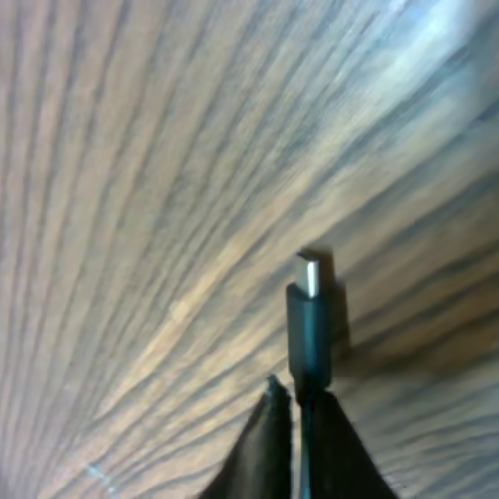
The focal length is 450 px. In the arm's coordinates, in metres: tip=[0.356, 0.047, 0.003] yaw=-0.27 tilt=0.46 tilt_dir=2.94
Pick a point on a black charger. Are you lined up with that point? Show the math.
Black charger: at (311, 331)
Where the gripper would land: (333, 377)
Offset right in the picture ≈ -0.003 m
Offset up in the picture ≈ 0.015 m
Picture right, in the arm's axes = (cos(yaw), sin(yaw)) = (cos(-0.27), sin(-0.27)) = (0.964, -0.267)
Picture up, in the arm's axes = (-sin(yaw), cos(yaw)) = (0.267, 0.964)
Move = offset right · picture right + offset up · picture up = -0.003 · (0.964, -0.267) + 0.015 · (0.267, 0.964) = (0.001, 0.015) m
New position = tip + move = (0.356, 0.047) + (0.001, 0.015) = (0.357, 0.062) m
Length of the move = √(0.001² + 0.015²) = 0.015 m
Lined up (within 0.02 m)? 0.015 < 0.02, so yes
